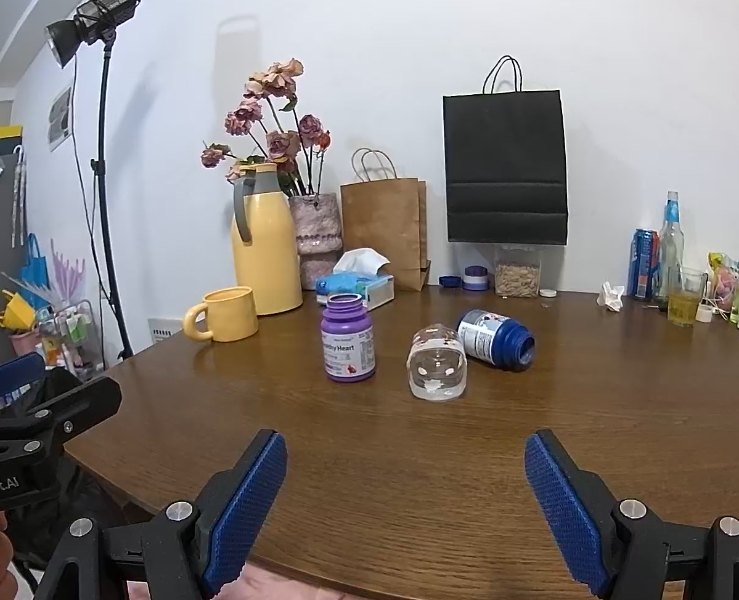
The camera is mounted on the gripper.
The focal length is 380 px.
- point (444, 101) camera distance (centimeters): 71.2
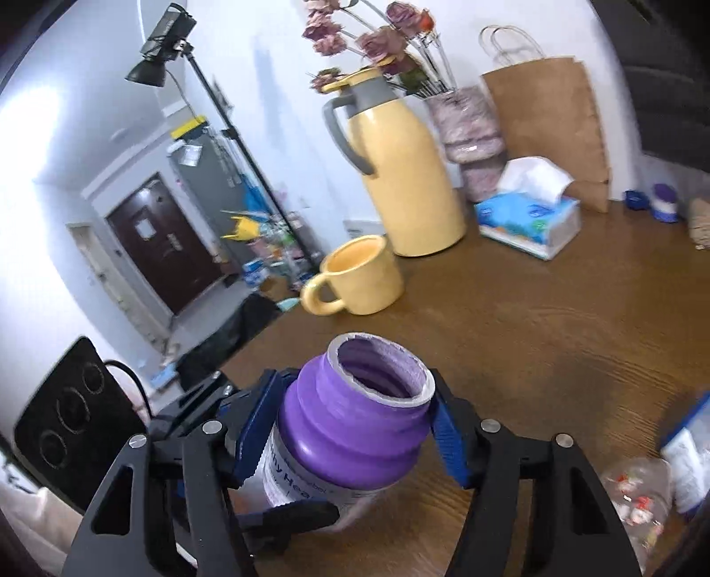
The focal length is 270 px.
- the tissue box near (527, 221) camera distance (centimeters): 28.6
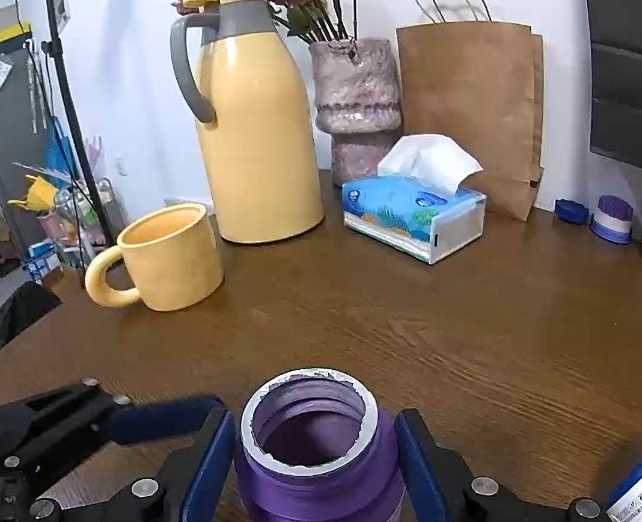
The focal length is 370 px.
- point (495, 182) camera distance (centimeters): 44.6
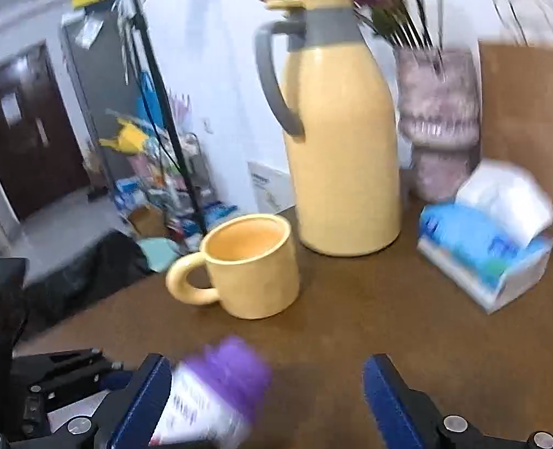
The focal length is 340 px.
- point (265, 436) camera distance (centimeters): 22.1
